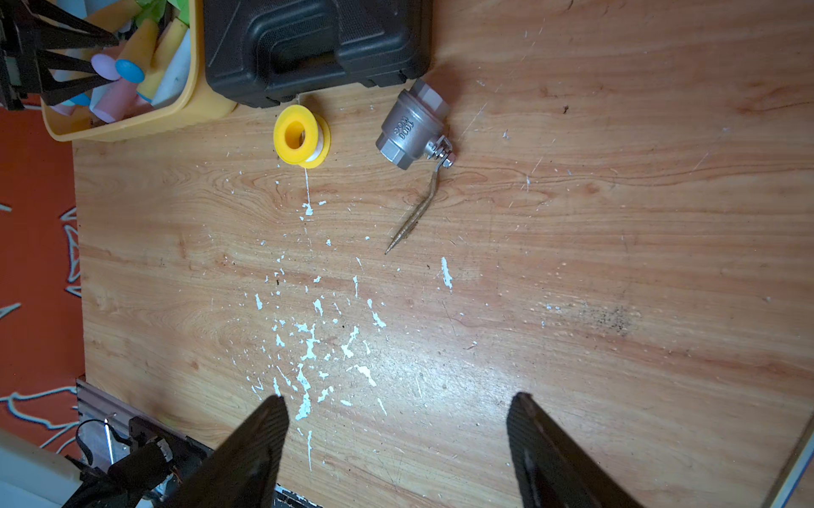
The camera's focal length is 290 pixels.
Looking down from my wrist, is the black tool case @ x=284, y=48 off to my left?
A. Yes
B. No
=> A. Yes
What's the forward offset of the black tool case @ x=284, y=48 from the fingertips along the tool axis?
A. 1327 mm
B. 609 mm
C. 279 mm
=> C. 279 mm
